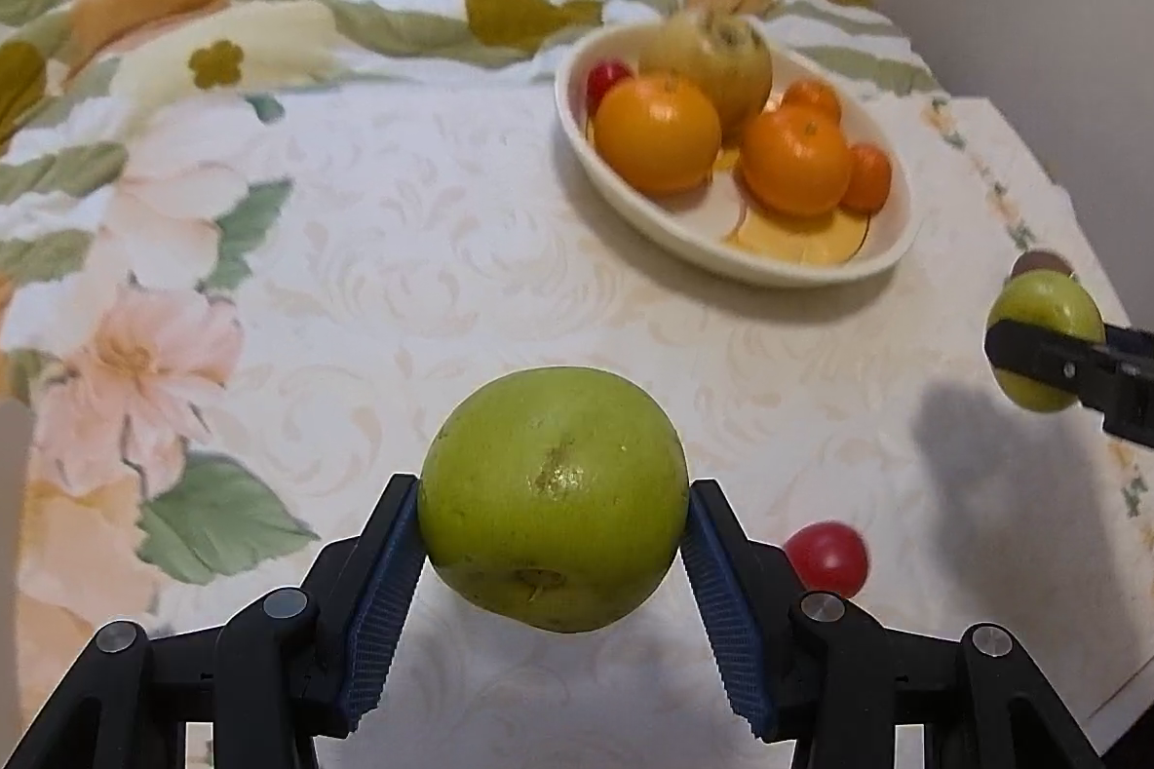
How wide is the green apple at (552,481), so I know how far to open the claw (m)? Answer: It measures about 0.049 m.
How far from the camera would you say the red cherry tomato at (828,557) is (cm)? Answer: 17.9 cm from the camera.
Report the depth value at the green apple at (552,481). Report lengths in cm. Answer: 9.6 cm or so.
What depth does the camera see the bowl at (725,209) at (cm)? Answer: Roughly 28.3 cm from the viewpoint.
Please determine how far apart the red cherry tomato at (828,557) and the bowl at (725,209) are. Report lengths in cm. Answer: approx 17.2 cm
